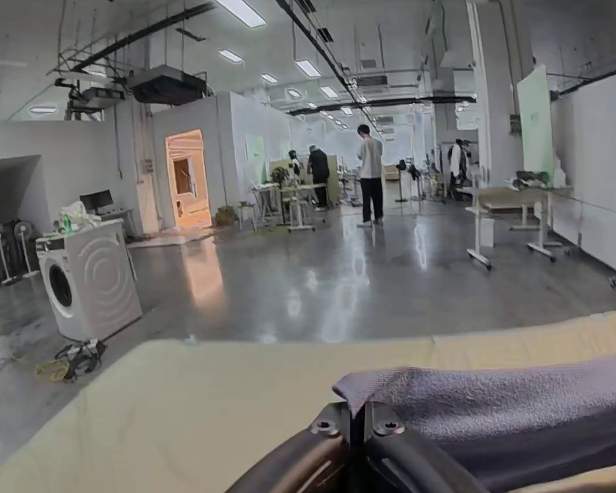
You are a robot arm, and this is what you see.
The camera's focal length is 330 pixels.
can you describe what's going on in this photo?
a dark gripper is holding a piece of fabric over a pale, cream-coloured surface in a big industrial-looking room. there's a white front-loading washing machine off to the left and a few people standing around near tables further back. strip lights hang from the ceiling and an open doorway glows orange.
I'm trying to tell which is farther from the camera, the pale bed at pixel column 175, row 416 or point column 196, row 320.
Point column 196, row 320
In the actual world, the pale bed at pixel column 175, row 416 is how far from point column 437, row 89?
7.41 m
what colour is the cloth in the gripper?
the cloth is a greyish purple.
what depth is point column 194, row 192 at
7.35 m
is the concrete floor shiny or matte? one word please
shiny
